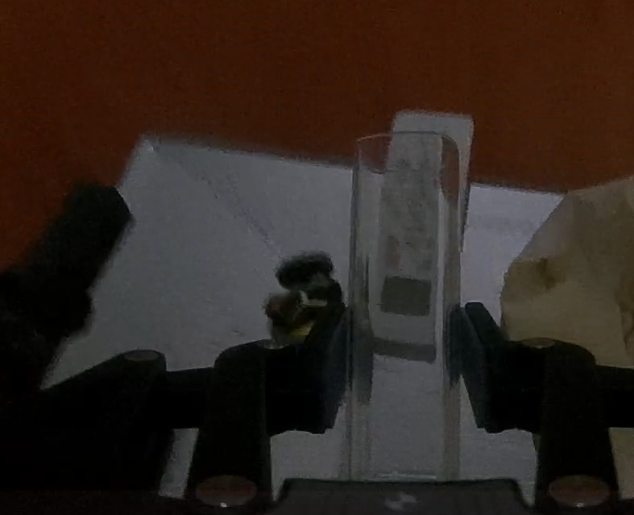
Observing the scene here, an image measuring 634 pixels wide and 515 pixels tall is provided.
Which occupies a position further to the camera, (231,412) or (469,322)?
(469,322)

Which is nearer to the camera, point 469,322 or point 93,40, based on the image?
point 469,322

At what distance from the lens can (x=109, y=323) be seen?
1.132 ft

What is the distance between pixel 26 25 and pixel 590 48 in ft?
1.73

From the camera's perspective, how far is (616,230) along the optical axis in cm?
22.4

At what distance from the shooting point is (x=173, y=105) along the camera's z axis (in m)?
0.45

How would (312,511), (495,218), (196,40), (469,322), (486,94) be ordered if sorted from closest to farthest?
(312,511), (469,322), (495,218), (486,94), (196,40)

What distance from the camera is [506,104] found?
1.251 feet

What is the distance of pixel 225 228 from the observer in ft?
1.16

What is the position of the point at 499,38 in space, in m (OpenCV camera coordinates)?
(0.130, -0.158, 0.402)

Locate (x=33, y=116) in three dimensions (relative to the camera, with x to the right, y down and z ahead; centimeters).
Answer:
(-25.2, -11.4, 47.8)

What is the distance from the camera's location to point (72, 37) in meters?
0.51

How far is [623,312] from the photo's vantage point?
0.23 metres

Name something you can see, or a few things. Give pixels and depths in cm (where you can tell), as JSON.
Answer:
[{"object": "sheet", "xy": [196, 214], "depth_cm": 36.3}, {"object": "white remote control", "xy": [432, 134]}, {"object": "crumpled beige paper", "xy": [599, 269], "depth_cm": 23.9}]

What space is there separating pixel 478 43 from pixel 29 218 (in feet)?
1.20

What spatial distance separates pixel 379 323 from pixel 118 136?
1.195 ft

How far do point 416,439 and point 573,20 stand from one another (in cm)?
37.7

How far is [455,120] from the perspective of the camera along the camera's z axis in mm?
319
